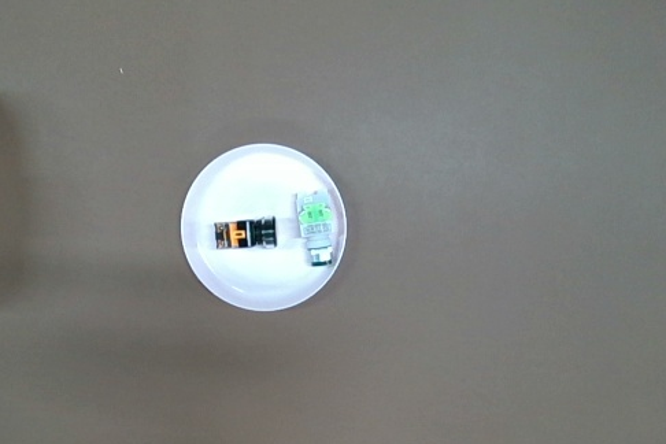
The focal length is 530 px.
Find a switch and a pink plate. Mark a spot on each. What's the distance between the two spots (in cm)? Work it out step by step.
Switch: at (244, 232), depth: about 57.2 cm
Pink plate: at (254, 281), depth: about 61.3 cm
Offset across the image: about 5.3 cm
Depth offset = 61.3 - 57.2 = 4.1 cm
Distance = sqrt(offset across the image^2 + depth offset^2) = sqrt(5.3^2 + 4.1^2) = 6.7 cm
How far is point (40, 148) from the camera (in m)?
0.605
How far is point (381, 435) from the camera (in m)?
0.639
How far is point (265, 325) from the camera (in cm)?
62.5
